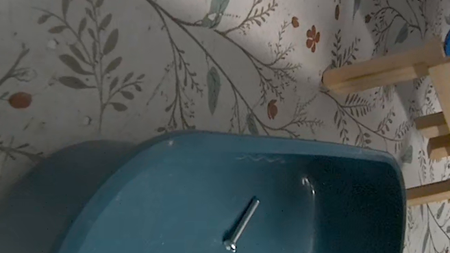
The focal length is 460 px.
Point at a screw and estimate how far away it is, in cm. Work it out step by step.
Position in the image: (237, 231)
Opposite edges: (227, 250), (252, 197)
Size in the image = sqrt((252 - 227)^2 + (250 - 197)^2) = 59 px
Real size ≈ 3.2 cm
Distance from the camera = focal length * real size / size in the image = 460 * 3.2 / 59 = 24.9 cm
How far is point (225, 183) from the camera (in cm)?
25.5
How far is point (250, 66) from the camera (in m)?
0.27
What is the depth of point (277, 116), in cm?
29.2
